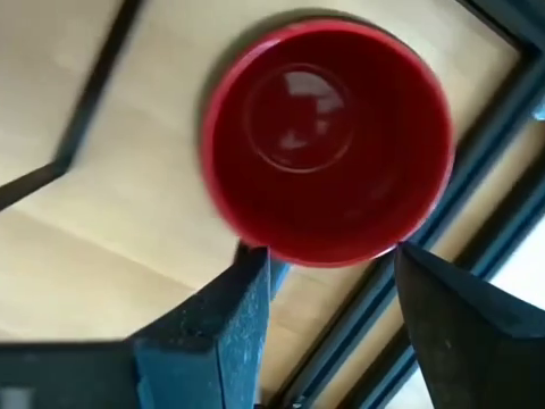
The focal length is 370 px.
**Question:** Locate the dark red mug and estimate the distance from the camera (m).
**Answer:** (326, 141), 0.220m

